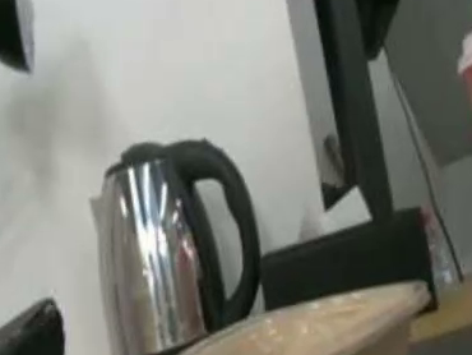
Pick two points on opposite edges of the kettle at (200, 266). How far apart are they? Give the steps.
Actual span ≈ 19.7 cm
Opposite edges: (101, 276), (260, 260)
Span in the image = √((260 - 101)² + (276 - 260)²) = 160 px
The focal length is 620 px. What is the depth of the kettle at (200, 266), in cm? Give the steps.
Depth = focal length · actual span / span in the image = 620 · 19.7 / 160 = 76.3 cm
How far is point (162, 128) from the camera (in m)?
0.893
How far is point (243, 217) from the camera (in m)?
0.773
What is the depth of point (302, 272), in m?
0.740
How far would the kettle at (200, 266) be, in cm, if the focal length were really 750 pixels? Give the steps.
Depth = focal length · actual span / span in the image = 750 · 19.7 / 160 = 92.3 cm
